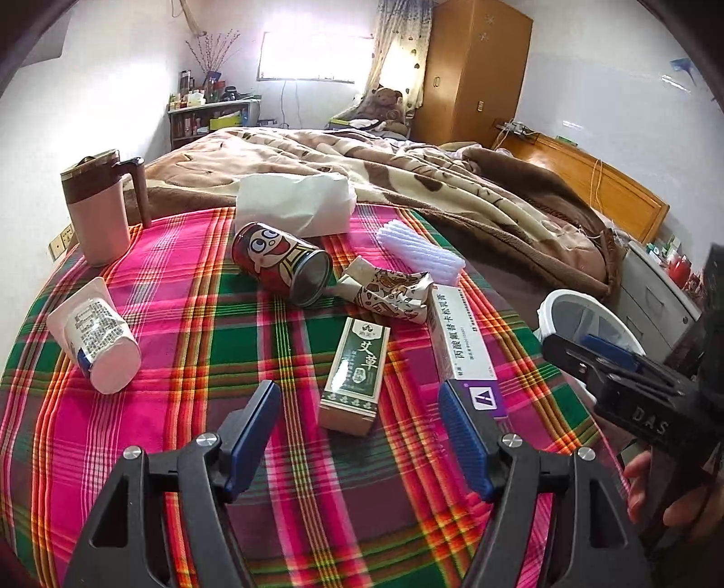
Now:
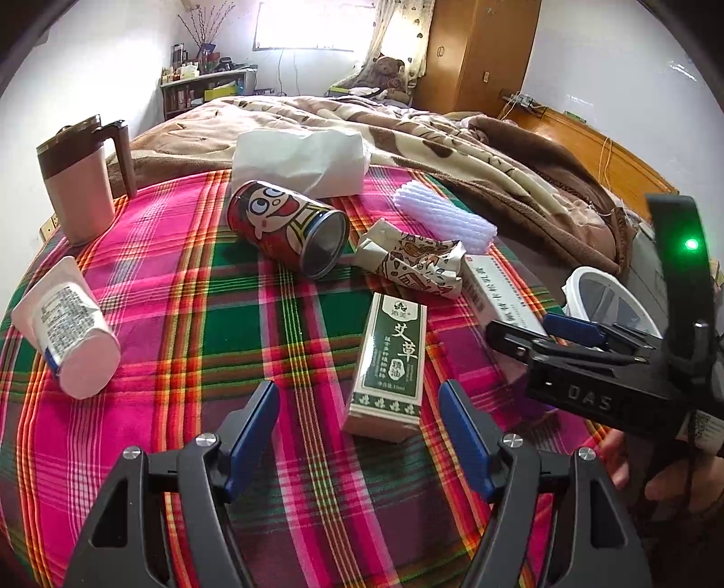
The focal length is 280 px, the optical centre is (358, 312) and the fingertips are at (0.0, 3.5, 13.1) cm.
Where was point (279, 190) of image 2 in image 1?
[275, 231]
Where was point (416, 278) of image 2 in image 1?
[386, 307]
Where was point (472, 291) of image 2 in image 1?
[431, 315]
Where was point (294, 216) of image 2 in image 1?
[286, 255]
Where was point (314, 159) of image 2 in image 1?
[306, 202]
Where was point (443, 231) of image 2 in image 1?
[417, 265]
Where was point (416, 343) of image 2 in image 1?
[377, 357]
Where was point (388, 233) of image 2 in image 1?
[364, 269]
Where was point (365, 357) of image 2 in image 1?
[335, 366]
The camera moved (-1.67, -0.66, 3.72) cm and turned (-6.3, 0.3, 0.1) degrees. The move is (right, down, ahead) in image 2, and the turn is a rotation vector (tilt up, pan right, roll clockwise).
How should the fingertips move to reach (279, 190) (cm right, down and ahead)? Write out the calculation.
In image 1: (275, 231)
Lens distortion: too large to triangulate
Depth: about 17.6 cm
Right of the camera: about -5.4 cm
Down from the camera: about -8.5 cm
From the fingertips = (right, down, depth) - fingertips = (-5.4, -8.5, 17.6) - (0.0, 3.5, 13.1) = (-5.4, -12.0, 4.5) cm
Between the fingers? no
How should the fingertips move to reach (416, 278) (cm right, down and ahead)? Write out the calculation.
In image 1: (386, 307)
Lens distortion: small
Corrected for the turn = (386, 307) rotated by (6.3, -0.3, -0.1) degrees = (385, 276)
Parallax in x = 385 - 416 = -31 px
Pixels from centre = 385 - 358 = 27 px
Depth = (focal length * move right - pixels from centre * move ahead) / parallax = (280 * (-1.67) - 27 * 3.72) / (-31) = (-467.6 - 100.44) / (-31) = -568.04 / (-31) = 18.3 cm
Right of the camera = (x - centre x) * depth / focal length = (416 - 358) * 18.3 / 280 = 3.8 cm
Down from the camera = (y - centre y) * depth / focal length = (278 - 312) * 18.3 / 280 = -2.2 cm
From the fingertips = (right, down, depth) - fingertips = (3.8, -2.2, 18.3) - (0.0, 3.5, 13.1) = (3.8, -5.7, 5.2) cm
Between the fingers? no
